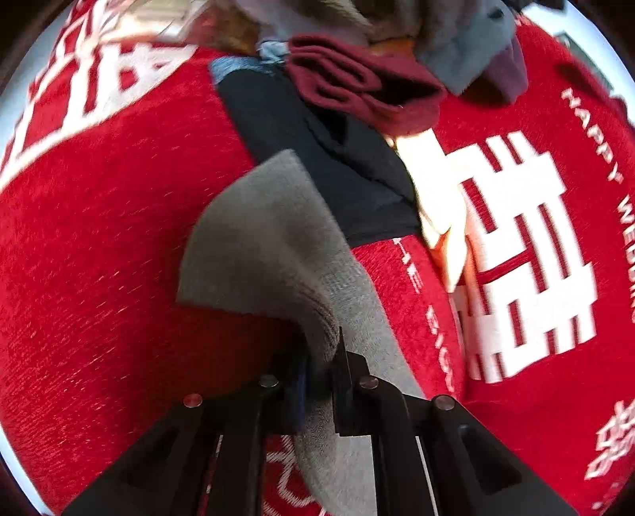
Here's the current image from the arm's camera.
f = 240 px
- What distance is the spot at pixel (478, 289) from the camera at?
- Estimated at 0.275 meters.
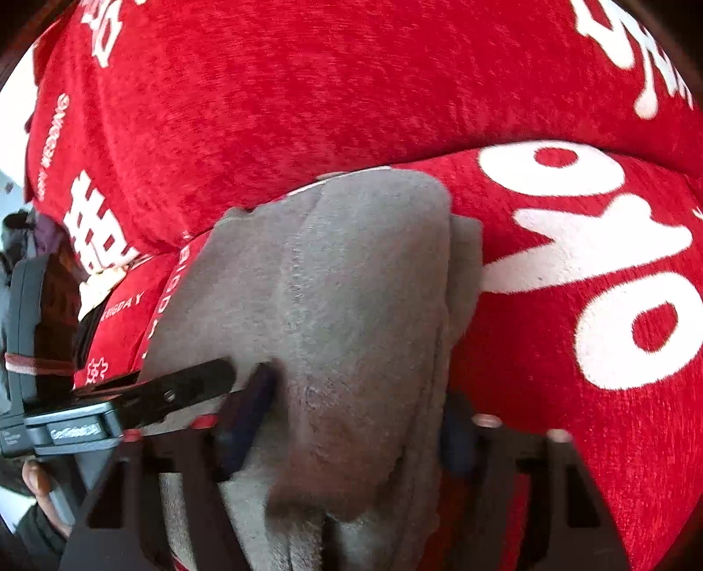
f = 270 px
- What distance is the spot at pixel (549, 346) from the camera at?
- Estimated at 0.102 meters.
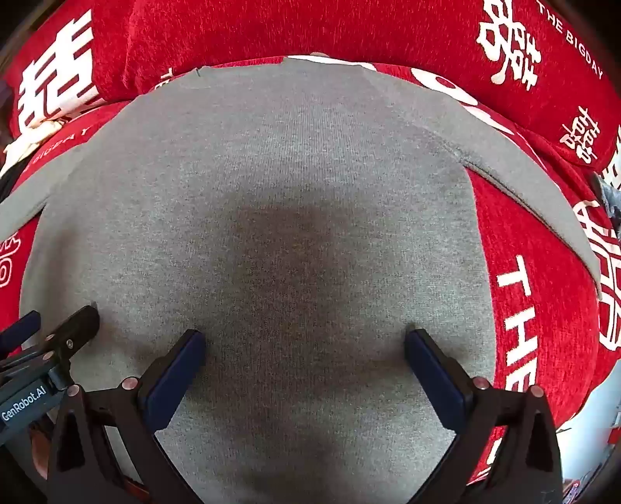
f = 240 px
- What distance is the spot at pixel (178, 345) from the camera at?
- Estimated at 0.089 meters.
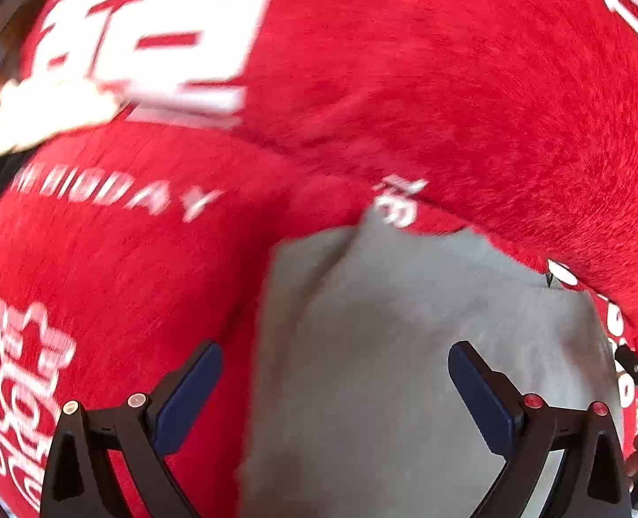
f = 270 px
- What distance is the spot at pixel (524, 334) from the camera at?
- Estimated at 0.186 meters.
